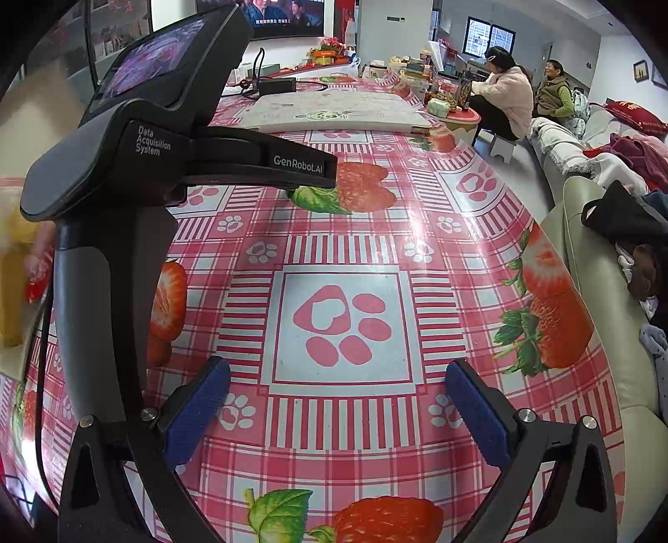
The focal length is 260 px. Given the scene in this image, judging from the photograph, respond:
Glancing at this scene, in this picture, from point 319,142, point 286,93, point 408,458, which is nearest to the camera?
point 408,458

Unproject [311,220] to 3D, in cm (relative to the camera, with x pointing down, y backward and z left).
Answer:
(-4.4, -16.8, 1.7)

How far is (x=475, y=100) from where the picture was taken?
1.116 metres

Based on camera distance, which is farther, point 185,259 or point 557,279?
point 185,259

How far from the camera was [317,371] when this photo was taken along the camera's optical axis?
0.369ft

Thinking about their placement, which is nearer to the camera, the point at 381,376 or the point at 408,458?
the point at 408,458

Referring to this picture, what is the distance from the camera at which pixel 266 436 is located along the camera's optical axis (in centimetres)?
9.4

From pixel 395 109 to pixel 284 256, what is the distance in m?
0.300

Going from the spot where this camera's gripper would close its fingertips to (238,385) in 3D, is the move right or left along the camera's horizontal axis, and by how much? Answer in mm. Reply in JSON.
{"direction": "left", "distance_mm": 47}

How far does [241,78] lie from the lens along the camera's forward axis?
1.633m

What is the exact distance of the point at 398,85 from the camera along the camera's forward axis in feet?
1.303

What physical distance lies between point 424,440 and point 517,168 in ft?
6.691

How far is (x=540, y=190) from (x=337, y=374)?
189.4 centimetres

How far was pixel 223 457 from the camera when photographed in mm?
86

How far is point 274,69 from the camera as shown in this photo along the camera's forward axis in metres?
1.788

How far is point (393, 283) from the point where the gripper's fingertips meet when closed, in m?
0.050

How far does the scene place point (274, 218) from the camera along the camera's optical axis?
0.556ft

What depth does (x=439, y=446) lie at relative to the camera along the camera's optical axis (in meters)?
0.089

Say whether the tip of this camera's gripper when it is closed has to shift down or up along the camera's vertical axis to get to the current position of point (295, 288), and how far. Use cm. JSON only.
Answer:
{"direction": "up", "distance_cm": 3.5}

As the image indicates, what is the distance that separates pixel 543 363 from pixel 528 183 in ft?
5.975

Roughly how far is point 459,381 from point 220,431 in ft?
0.345

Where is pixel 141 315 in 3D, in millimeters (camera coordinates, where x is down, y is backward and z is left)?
(11, -79, 76)

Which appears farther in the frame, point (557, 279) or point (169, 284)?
point (169, 284)

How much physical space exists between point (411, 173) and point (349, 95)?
0.841 ft

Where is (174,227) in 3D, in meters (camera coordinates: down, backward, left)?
(-0.026, -0.096, 0.072)

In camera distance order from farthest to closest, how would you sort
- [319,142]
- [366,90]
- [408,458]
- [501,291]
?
[366,90] → [319,142] → [501,291] → [408,458]

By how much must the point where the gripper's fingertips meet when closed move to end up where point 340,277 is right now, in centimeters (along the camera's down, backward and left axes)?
(-4.1, -1.3, -0.1)
